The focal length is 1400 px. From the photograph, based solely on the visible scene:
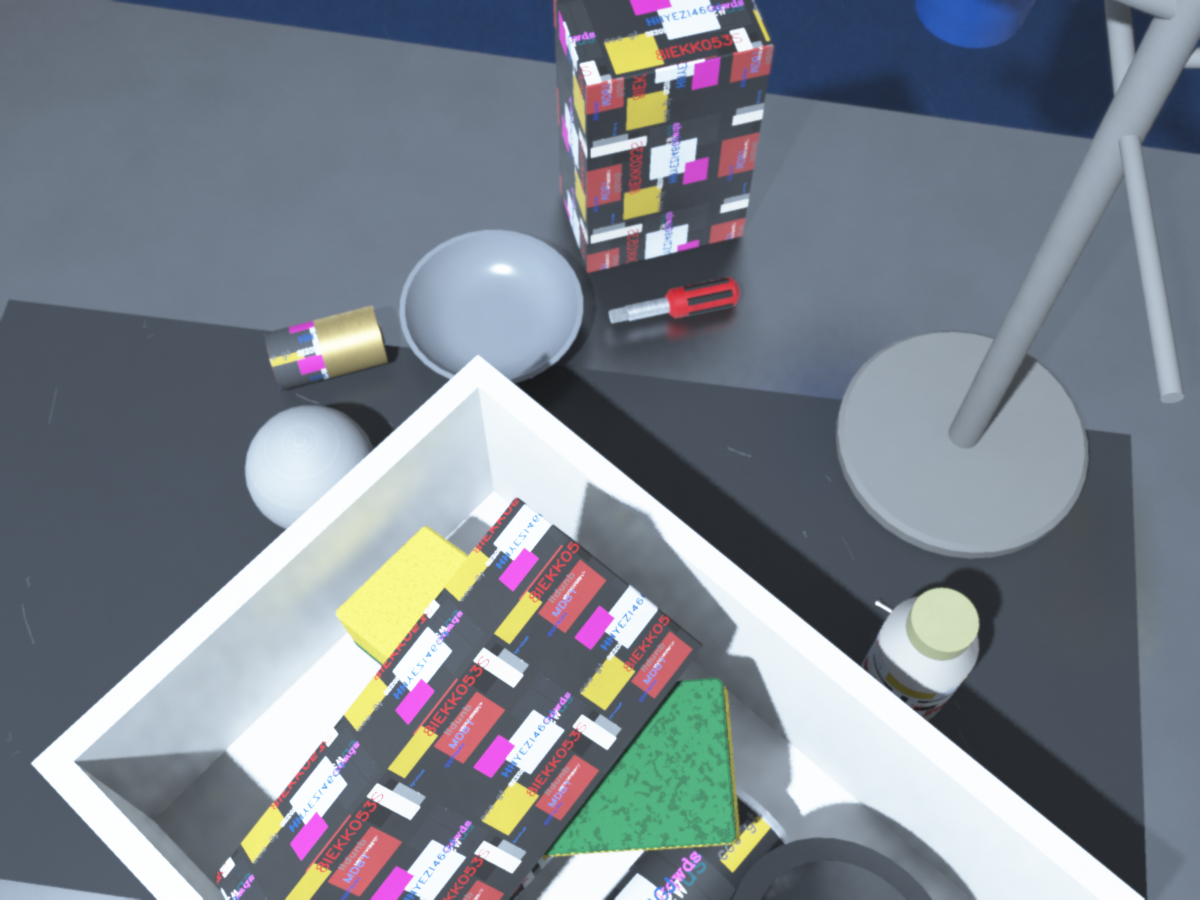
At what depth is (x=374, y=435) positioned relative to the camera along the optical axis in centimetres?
77.5

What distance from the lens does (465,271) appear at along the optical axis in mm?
812

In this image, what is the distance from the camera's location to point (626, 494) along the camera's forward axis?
628 mm

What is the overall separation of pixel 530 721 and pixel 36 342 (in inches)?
17.15

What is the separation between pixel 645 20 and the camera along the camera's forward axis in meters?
0.698

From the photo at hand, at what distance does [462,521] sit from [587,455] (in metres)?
0.136

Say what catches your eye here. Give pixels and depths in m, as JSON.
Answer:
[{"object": "battery", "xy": [326, 348], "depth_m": 0.764}, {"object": "bottle", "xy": [925, 649], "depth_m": 0.627}]

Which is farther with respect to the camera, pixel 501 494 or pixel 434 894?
pixel 501 494

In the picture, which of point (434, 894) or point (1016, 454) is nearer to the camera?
point (434, 894)

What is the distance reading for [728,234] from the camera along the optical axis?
0.831 meters

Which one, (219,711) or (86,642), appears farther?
(86,642)

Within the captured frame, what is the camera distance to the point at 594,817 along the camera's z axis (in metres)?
0.568

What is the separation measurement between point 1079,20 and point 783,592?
1.427 meters

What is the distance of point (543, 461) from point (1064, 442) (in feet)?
0.966

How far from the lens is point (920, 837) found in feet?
2.149

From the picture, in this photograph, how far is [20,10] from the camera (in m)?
0.914

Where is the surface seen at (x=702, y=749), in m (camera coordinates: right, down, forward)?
(0.041, 0.121, 0.568)

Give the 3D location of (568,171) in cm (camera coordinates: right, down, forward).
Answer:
(-1.8, -15.9, 80.0)
